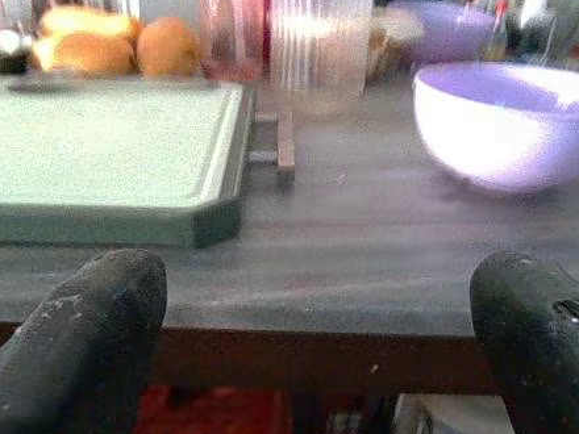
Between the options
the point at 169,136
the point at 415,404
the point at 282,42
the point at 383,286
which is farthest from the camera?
the point at 415,404

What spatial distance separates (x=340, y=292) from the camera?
0.242m

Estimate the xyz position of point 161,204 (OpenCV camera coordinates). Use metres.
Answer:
(-0.065, -0.006, 0.272)

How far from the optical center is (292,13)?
46.9cm

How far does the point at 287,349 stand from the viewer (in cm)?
25.0

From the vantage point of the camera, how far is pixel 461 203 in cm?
32.4

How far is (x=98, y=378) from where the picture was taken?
0.067m

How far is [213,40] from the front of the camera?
0.590 m

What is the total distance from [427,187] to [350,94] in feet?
0.615

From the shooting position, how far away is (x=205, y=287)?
243 mm

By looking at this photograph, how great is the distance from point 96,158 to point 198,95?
0.153m

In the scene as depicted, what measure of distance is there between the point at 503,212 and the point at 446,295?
3.92 inches

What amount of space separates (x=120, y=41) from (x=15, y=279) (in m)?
0.351

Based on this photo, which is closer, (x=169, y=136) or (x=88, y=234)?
(x=88, y=234)

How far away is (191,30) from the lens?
582mm

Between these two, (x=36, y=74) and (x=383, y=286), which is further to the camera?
(x=36, y=74)

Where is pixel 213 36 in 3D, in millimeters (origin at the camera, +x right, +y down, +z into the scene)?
(-81, -195, 589)
